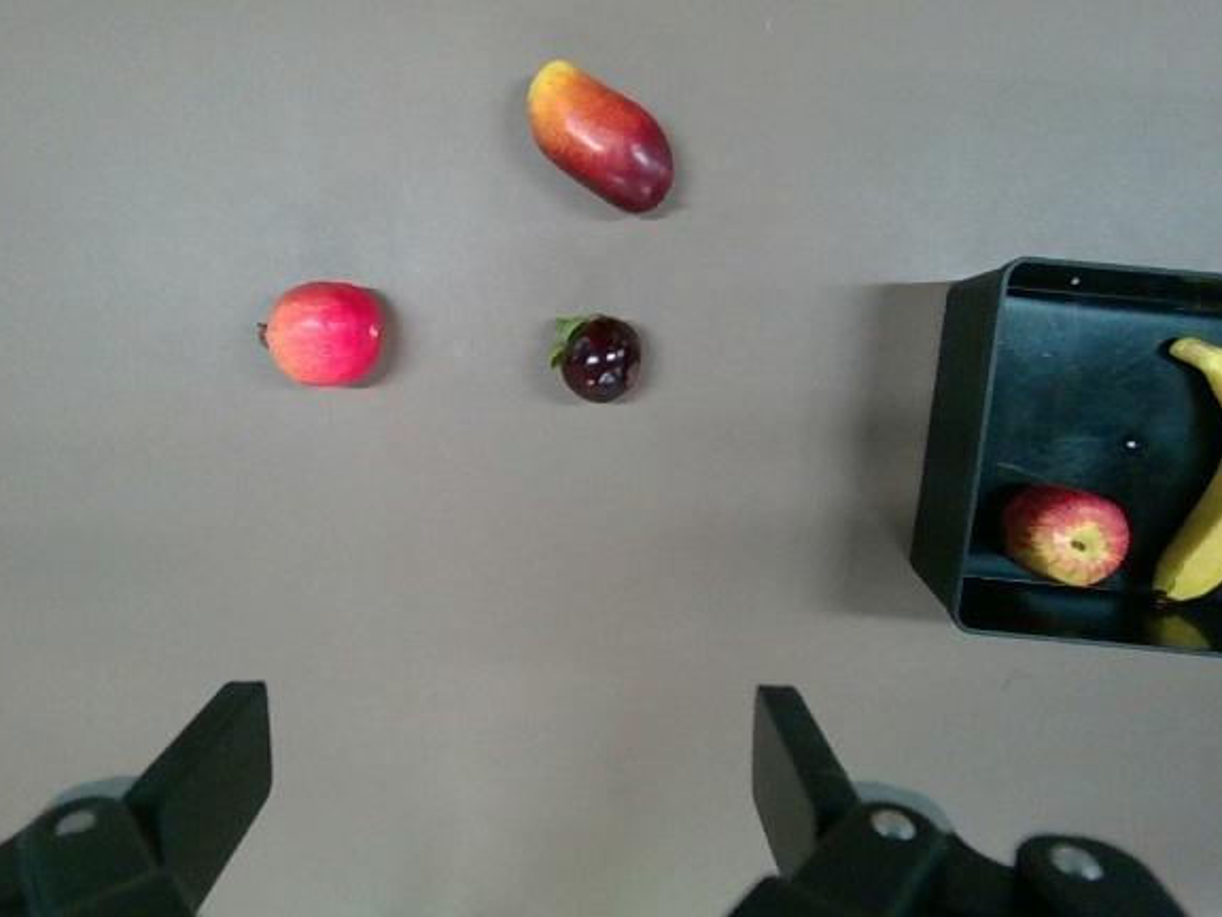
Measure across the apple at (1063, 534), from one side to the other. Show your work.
Actual span ~ 6.5 cm
Opposite edges: (1052, 581), (1075, 490)
Apparent span = sqrt((1075 - 1052)**2 + (581 - 490)**2) = 94 px
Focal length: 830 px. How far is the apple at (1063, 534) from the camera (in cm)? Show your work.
Depth = focal length * actual span / apparent span = 830 * 6.5 / 94 = 57.4 cm
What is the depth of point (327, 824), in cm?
67.8
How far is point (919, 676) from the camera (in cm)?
64.1
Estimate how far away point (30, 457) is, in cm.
64.9
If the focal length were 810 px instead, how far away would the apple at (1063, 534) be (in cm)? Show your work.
Depth = focal length * actual span / apparent span = 810 * 6.5 / 94 = 56.0 cm
